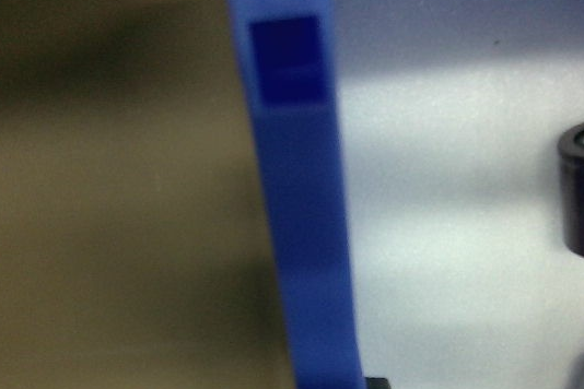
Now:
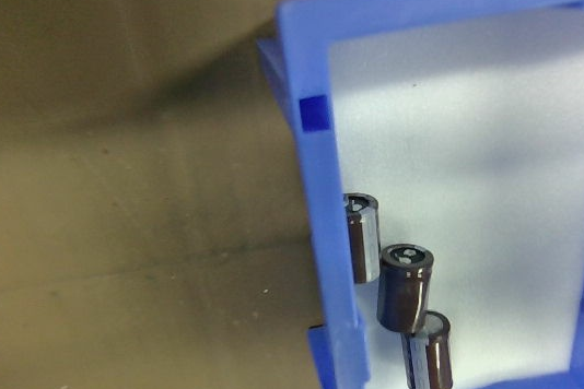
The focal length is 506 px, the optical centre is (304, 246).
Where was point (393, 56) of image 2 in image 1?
out of view
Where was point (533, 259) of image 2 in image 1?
out of view
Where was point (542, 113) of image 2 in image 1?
out of view
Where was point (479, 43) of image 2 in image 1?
out of view
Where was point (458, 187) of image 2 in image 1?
out of view
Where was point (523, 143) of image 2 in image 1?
out of view
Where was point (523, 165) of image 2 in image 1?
out of view
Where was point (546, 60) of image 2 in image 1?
out of view
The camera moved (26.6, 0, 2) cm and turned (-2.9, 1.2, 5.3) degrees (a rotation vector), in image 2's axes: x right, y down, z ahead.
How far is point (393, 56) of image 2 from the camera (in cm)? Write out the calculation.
Same point in image 1: out of view, so can't triangulate
Depth ≈ 26.7 cm
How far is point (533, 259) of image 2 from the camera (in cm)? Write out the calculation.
Same point in image 1: out of view, so can't triangulate
Depth ≈ 34.6 cm
